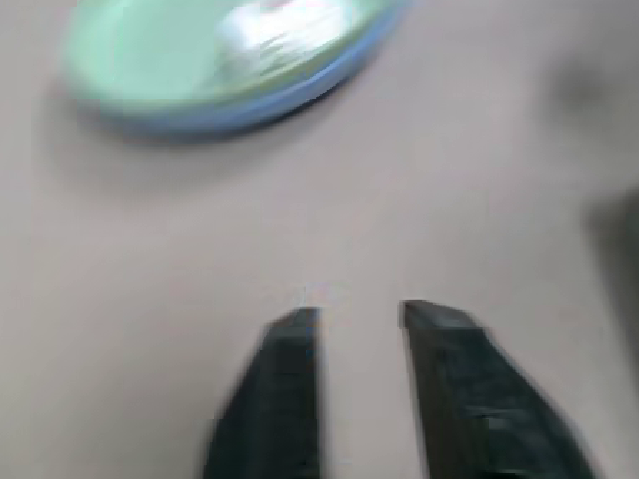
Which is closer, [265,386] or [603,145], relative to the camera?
[265,386]

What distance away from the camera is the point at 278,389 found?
0.07 metres

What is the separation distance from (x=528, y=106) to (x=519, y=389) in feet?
0.61

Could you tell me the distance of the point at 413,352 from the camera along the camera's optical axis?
0.289 ft

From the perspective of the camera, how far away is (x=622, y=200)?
7.93 inches

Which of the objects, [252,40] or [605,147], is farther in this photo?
[252,40]

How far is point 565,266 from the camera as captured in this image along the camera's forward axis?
0.635 feet

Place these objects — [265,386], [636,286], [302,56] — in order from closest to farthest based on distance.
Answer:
[265,386]
[636,286]
[302,56]

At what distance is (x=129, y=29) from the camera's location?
31.3 centimetres

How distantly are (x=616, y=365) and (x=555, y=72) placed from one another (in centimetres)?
12.6

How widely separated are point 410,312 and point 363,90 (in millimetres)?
178

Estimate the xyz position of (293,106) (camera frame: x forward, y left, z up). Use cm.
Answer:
(24.7, 1.1, 5.8)

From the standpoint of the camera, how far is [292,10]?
0.27 meters

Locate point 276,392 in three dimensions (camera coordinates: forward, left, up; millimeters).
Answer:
(71, 5, -19)

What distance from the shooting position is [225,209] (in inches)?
9.51

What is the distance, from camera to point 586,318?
0.599 ft

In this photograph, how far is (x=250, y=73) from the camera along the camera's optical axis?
26.2 cm

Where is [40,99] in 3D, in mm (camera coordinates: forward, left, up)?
(316, 158, 79)

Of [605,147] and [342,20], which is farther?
[342,20]

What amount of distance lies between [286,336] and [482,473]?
1.31 inches

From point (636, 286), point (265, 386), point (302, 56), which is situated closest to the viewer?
point (265, 386)

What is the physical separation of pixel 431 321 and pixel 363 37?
0.19 meters
